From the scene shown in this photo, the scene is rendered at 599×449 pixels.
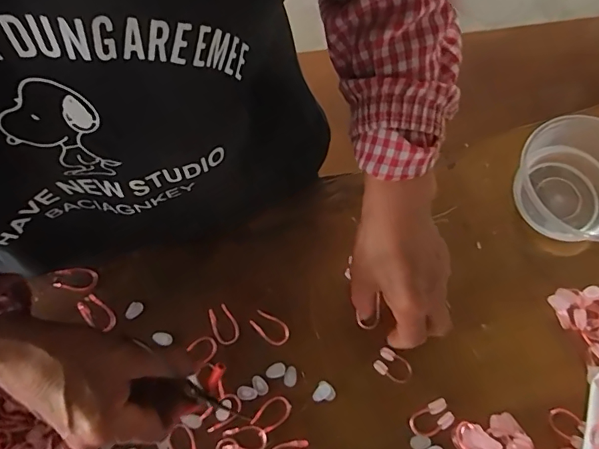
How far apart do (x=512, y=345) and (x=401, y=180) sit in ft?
0.674

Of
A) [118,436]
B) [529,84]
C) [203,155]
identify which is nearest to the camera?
[203,155]

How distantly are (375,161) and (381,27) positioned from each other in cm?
8.7

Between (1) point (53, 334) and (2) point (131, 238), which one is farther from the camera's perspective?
(2) point (131, 238)

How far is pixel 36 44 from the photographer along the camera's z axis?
0.160 metres

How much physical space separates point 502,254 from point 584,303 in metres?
0.078

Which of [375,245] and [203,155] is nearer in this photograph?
[203,155]

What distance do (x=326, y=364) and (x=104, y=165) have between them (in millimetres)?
274

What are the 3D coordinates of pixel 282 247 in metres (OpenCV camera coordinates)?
(-0.016, 0.022, 0.439)

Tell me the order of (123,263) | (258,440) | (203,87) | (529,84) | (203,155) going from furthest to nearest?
(529,84) → (123,263) → (258,440) → (203,155) → (203,87)

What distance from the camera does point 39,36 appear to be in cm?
15.8

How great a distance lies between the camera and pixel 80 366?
0.283m

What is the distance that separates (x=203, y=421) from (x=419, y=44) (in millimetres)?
342

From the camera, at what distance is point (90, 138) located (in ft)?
0.655

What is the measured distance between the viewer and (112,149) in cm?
21.3

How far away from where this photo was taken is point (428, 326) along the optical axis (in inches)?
14.46

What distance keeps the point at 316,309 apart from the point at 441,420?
0.461 ft

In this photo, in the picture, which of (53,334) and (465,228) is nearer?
(53,334)

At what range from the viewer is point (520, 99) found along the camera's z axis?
804mm

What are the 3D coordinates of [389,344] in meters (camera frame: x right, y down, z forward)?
(0.079, 0.105, 0.409)

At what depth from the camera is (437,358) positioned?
42.1 cm

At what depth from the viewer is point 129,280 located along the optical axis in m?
0.435

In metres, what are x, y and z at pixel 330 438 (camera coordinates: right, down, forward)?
(0.026, 0.184, 0.401)
